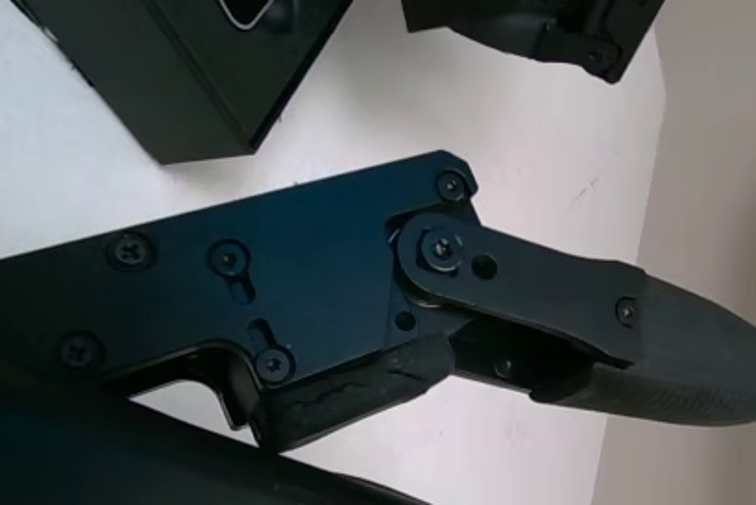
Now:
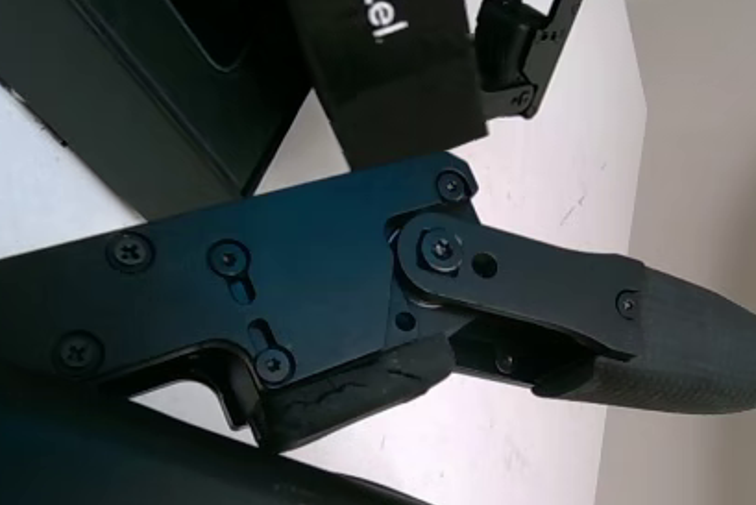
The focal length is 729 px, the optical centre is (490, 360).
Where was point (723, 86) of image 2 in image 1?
[746, 80]
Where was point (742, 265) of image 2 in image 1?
[755, 258]
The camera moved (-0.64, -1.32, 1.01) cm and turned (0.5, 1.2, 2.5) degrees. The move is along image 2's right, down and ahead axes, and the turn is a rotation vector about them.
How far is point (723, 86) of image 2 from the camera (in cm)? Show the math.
Same point in image 1: (746, 80)
Lens distortion: small
Without the rotation = (746, 80) rotated by (-0.5, -1.2, -2.5) degrees = (716, 79)
Disparity in x = 716 - 723 = -7 px, too small to triangulate
Depth ≈ 95.9 cm
